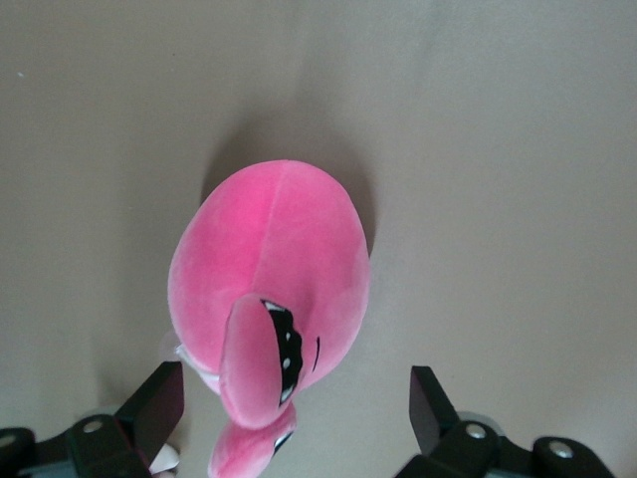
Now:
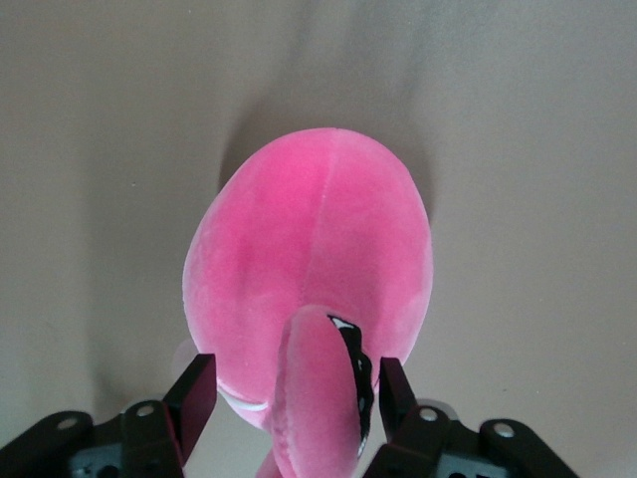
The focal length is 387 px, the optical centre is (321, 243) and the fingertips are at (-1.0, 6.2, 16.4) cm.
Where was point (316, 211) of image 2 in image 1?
[264, 226]
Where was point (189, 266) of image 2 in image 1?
[172, 271]
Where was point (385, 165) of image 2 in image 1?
[323, 189]
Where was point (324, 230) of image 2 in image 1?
[270, 240]
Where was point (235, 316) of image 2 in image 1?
[203, 307]
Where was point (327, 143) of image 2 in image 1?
[276, 174]
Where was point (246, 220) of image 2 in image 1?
[212, 234]
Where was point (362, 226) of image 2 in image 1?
[300, 237]
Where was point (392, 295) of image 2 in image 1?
[324, 289]
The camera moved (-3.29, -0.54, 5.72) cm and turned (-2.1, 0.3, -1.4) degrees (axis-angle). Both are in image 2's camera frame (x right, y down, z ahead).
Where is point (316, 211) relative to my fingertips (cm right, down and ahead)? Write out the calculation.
In image 1: (264, 226)
Lens distortion: small
With the camera's turn undone = (264, 226) rotated by (2.1, -0.3, 1.4) degrees = (262, 210)
Shift in x = 262 − 316 = -54 px
Pixels from centre = 262 − 321 = -59 px
Depth = (focal length × move right − pixels from centre × move ahead) ÷ shift = (387 × (-3.29) − (-59) × 5.72) ÷ (-54) = (-1273.23 − (-337.48)) ÷ (-54) = -935.75 ÷ (-54) = 17.3 cm
Right of the camera = (x − centre x) × depth ÷ focal length = (316 − 321) × 17.3 ÷ 387 = -0.2 cm
Down from the camera = (y − centre y) × depth ÷ focal length = (211 − 243) × 17.3 ÷ 387 = -1.4 cm
Offset = (right, down, depth) − fingertips = (-0.2, -1.4, 17.3) − (-1.0, 6.2, 16.4) = (0.8, -7.6, 0.9) cm
If I closed now, would that point be between the fingertips? no
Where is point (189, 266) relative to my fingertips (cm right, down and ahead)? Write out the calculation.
In image 1: (172, 271)
Lens distortion: small
With the camera's turn undone = (172, 271) rotated by (2.1, -0.3, 1.4) degrees = (169, 253)
Shift in x = 169 − 189 = -20 px
Pixels from centre = 169 − 321 = -152 px
Depth = (focal length × move right − pixels from centre × move ahead) ÷ shift = (387 × (-3.29) − (-152) × 5.72) ÷ (-20) = (-1273.23 − (-869.44)) ÷ (-20) = -403.79 ÷ (-20) = 20.2 cm
Right of the camera = (x − centre x) × depth ÷ focal length = (189 − 321) × 20.2 ÷ 387 = -6.9 cm
Down from the camera = (y − centre y) × depth ÷ focal length = (266 − 243) × 20.2 ÷ 387 = 1.2 cm
Offset = (right, down, depth) − fingertips = (-6.9, 1.2, 20.2) − (-1.0, 6.2, 16.4) = (-5.9, -5.0, 3.8) cm
If I closed now, would that point be between the fingertips? no
